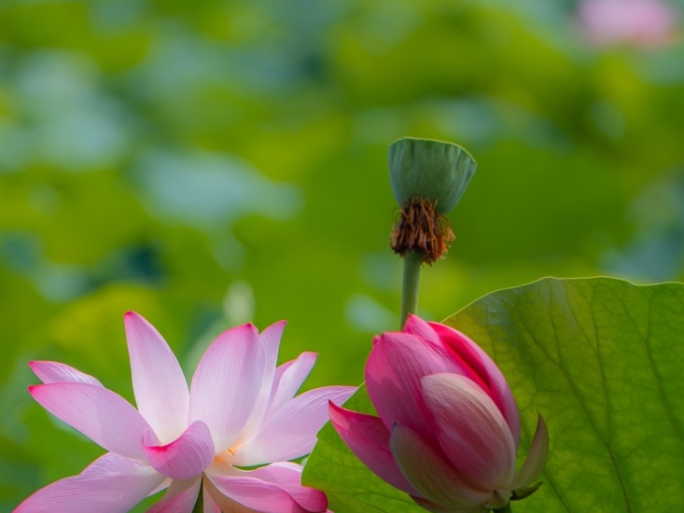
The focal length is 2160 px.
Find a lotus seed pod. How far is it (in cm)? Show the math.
Position in the image: (429, 173)
Endpoints: (389, 162), (468, 181)
Apparent span = sqrt((468 - 389)^2 + (181 - 162)^2) = 81 px
True span: about 4.8 cm
Distance from the camera = focal length * true span / apparent span = 2160 * 4.8 / 81 = 128.0 cm
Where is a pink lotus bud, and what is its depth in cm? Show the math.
Position in the image: (442, 422)
Endpoints: (375, 339), (509, 498)
Apparent span = sqrt((509 - 375)^2 + (498 - 339)^2) = 208 px
True span: about 11.5 cm
Distance from the camera = focal length * true span / apparent span = 2160 * 11.5 / 208 = 119.4 cm
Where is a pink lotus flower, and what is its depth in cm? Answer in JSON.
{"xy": [185, 441], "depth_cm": 125.0}
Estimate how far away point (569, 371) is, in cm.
133.7
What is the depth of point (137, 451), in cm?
129.4
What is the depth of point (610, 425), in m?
1.342
